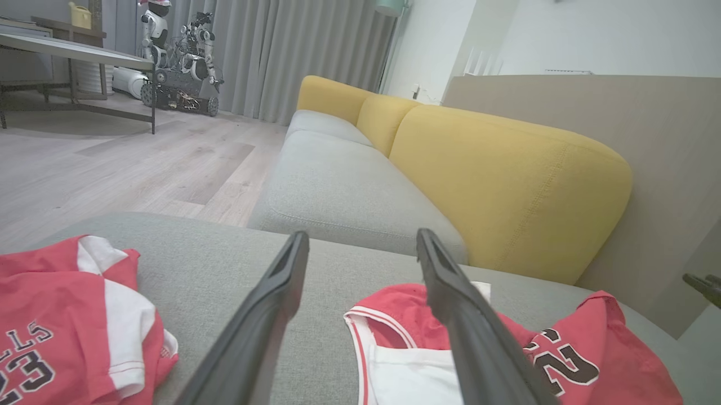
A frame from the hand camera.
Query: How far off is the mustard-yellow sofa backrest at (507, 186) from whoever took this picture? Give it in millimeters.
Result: 711 mm
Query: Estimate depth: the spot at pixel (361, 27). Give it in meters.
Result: 3.214 m
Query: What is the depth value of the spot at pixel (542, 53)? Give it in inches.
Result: 55.4 in
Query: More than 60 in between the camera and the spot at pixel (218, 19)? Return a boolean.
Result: True
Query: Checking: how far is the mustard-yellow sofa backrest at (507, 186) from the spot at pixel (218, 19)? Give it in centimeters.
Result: 361.3 cm
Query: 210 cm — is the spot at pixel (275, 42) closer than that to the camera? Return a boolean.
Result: False
